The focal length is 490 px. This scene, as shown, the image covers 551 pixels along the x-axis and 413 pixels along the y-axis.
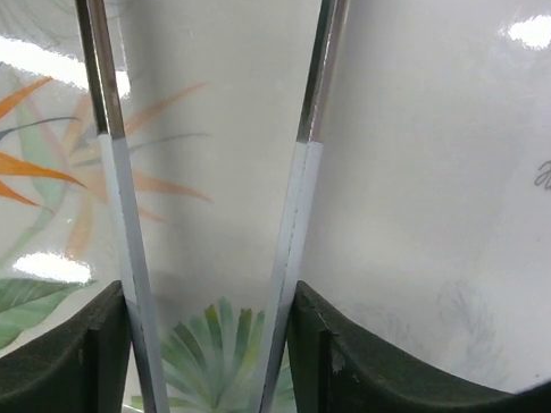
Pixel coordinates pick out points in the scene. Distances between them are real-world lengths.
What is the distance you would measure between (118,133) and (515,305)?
143 mm

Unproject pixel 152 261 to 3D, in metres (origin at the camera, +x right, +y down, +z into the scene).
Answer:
(-0.041, 0.018, 0.160)

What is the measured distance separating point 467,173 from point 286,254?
62mm

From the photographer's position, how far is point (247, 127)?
0.15m

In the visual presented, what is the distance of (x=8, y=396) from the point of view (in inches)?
2.30

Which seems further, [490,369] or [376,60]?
[490,369]

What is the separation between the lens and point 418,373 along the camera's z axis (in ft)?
0.27

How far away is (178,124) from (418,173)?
77 millimetres

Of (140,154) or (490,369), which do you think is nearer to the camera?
(140,154)

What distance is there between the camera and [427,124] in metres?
0.16

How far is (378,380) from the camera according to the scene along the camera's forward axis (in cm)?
7.6

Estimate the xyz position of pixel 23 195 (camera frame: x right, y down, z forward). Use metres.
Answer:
(-0.083, -0.004, 0.152)

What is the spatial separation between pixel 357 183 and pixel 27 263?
11.2cm

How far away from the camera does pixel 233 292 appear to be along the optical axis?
0.537 feet

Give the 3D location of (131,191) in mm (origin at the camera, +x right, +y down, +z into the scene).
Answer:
(-47, -5, 155)

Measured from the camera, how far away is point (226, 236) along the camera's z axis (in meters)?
0.16

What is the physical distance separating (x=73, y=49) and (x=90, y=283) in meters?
0.07

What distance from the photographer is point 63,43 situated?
146mm

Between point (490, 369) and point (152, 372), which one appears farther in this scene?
point (490, 369)

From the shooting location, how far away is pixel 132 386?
0.16 metres
